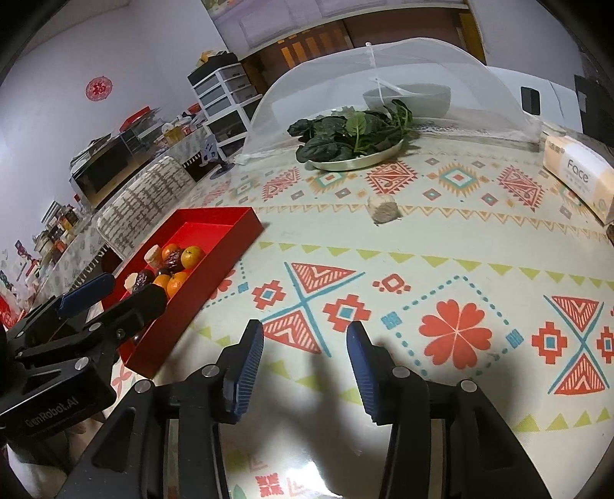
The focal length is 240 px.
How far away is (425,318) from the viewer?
14.7 centimetres

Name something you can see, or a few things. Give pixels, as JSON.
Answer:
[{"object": "red tray", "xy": [230, 227]}, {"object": "tissue pack", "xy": [580, 173]}]

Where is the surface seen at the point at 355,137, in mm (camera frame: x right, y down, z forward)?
(77, -189, 309)

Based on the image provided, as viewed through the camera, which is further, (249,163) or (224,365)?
(249,163)

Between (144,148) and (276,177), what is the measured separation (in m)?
1.36

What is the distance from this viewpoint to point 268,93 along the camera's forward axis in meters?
0.47

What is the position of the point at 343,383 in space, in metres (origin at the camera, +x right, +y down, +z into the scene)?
(0.026, 0.078, 0.139)

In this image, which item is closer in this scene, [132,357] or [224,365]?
[224,365]

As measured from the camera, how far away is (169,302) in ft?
0.68

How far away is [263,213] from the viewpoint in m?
0.33

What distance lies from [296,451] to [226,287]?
7.06 inches

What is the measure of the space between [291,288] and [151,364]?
17.0 cm

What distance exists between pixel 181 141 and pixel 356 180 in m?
1.52

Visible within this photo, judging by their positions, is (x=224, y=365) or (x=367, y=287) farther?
(x=367, y=287)

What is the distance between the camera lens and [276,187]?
37.5 centimetres

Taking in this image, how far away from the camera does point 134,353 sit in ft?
0.58

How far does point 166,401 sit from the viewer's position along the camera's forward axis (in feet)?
0.20

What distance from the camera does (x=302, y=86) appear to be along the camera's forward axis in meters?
0.45
